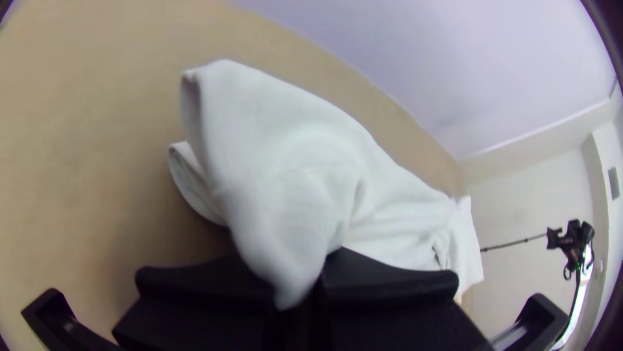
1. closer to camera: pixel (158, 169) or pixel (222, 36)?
pixel (158, 169)
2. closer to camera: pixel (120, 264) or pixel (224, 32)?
pixel (120, 264)
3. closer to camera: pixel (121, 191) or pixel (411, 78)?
pixel (121, 191)
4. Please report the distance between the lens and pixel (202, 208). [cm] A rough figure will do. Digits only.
12
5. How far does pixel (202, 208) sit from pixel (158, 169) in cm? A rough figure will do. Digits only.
3
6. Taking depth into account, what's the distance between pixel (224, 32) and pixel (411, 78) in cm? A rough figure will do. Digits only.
46
